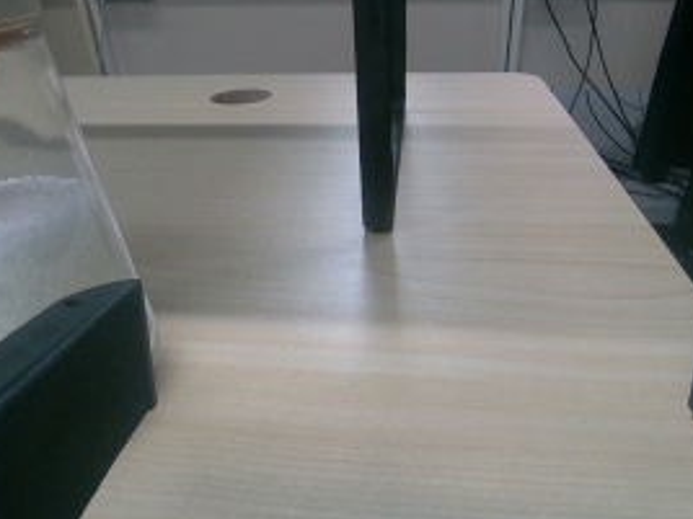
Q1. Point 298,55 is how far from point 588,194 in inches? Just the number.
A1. 61.6

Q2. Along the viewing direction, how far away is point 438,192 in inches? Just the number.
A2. 11.3

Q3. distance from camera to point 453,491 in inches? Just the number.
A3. 5.3

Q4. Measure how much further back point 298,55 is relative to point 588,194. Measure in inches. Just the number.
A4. 56.2

